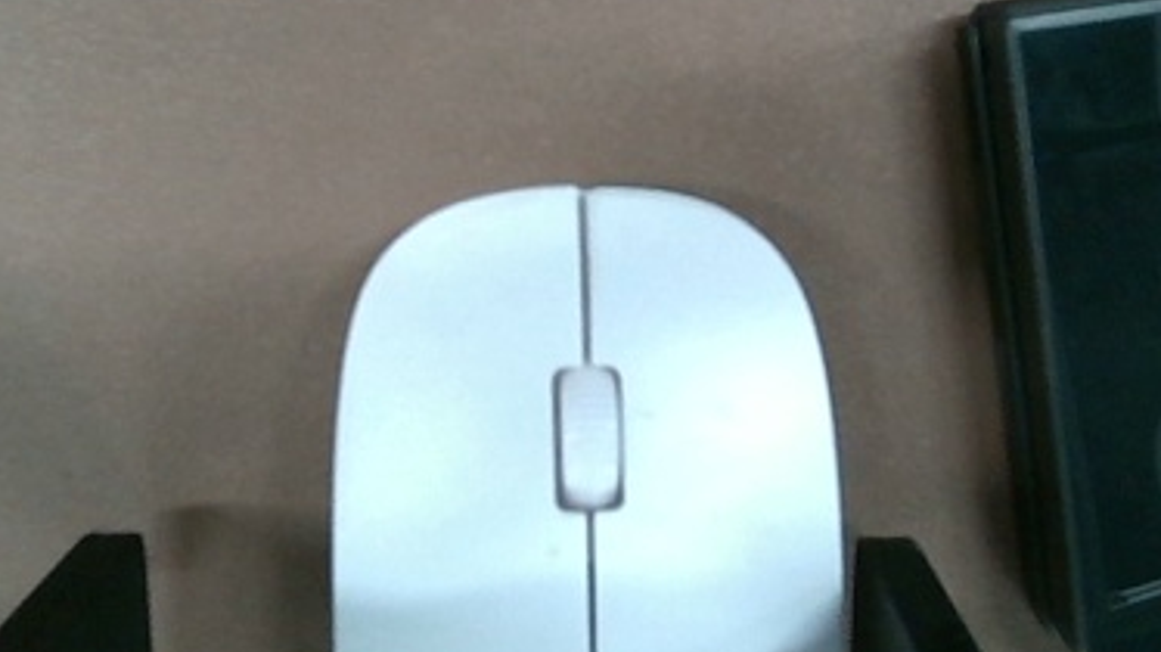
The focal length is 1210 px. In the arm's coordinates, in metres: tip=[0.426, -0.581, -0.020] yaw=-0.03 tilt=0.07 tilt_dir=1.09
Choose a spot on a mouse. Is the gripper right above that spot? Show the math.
Mouse: pixel (585, 526)
Spot straight below the gripper: (502, 620)
Gap right in the picture ≈ 0.010 m
Gap up in the picture ≈ 0.024 m
Picture right, in the arm's axes = (cos(yaw), sin(yaw)) = (cos(-0.03), sin(-0.03)) = (1.000, -0.030)
Picture up, in the arm's axes = (-sin(yaw), cos(yaw)) = (0.030, 1.000)
Move = gap right × picture right + gap up × picture up = 0.010 × (1.000, -0.030) + 0.024 × (0.030, 1.000) = (0.011, 0.024) m
Goal = tip + move = (0.426, -0.581) + (0.011, 0.024) = (0.437, -0.557) m
Length of the move = √(0.011² + 0.024²) = 0.026 m
Lined up (within 0.02 m)? 0.026 ≥ 0.02, so no
